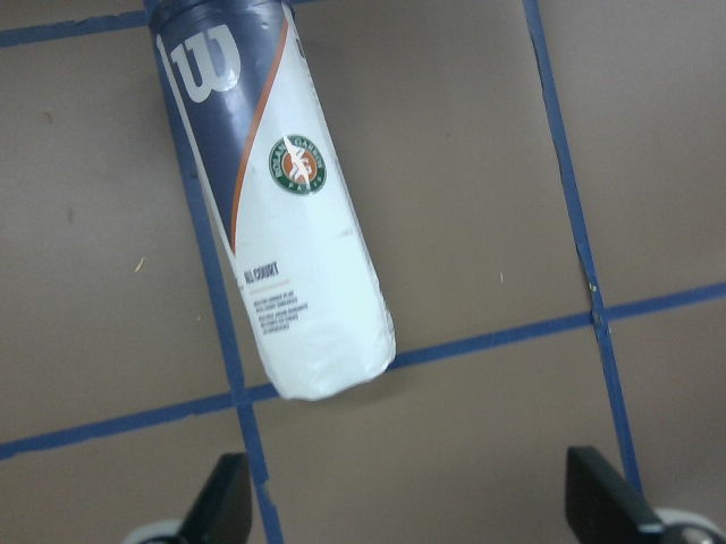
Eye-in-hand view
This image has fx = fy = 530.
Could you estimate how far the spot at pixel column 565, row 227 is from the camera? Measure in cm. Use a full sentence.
From the lens, the spot at pixel column 565, row 227 is about 35.2 centimeters away.
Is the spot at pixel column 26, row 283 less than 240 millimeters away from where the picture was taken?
No.
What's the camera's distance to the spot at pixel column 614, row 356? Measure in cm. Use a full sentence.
From the lens, the spot at pixel column 614, row 356 is about 35.5 centimeters away.
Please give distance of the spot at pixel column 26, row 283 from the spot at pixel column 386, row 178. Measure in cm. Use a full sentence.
Taking depth into account, the spot at pixel column 26, row 283 and the spot at pixel column 386, row 178 are 22.5 centimeters apart.
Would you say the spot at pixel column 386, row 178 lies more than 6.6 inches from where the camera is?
Yes.
